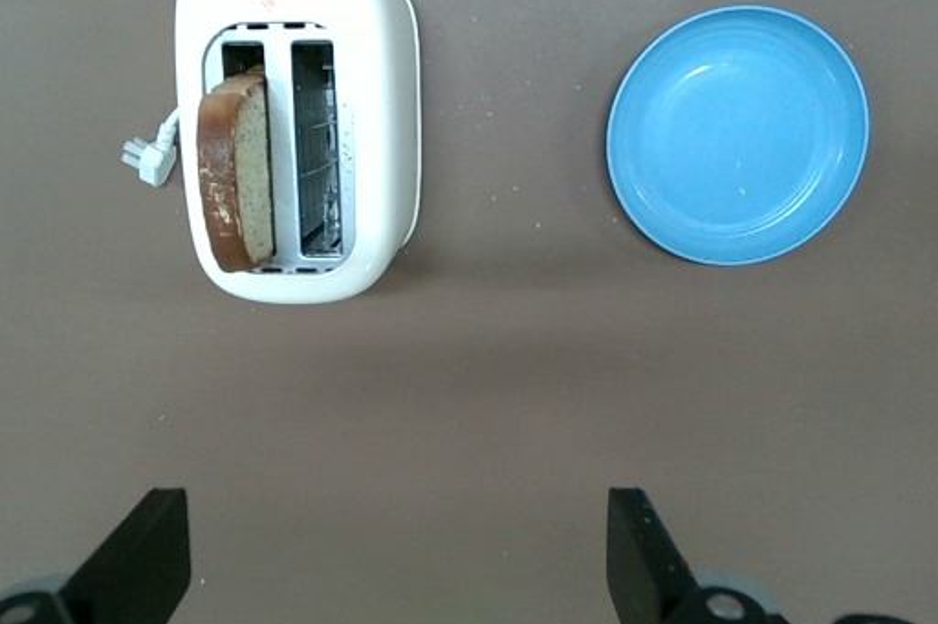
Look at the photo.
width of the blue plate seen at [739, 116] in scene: 198 millimetres
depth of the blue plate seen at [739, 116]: 556 millimetres
